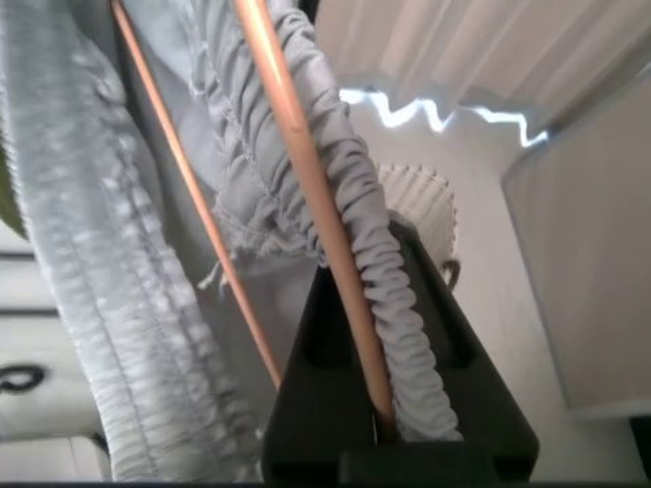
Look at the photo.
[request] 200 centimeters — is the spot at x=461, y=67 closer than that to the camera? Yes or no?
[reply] Yes
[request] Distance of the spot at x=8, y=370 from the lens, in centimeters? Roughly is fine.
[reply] About 98 centimeters
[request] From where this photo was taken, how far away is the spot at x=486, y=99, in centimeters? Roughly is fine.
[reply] About 160 centimeters
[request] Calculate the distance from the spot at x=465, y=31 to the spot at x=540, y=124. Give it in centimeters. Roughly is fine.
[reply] About 56 centimeters
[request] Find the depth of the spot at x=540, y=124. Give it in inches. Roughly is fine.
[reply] About 65 inches
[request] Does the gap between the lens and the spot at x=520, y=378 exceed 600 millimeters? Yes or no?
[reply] Yes
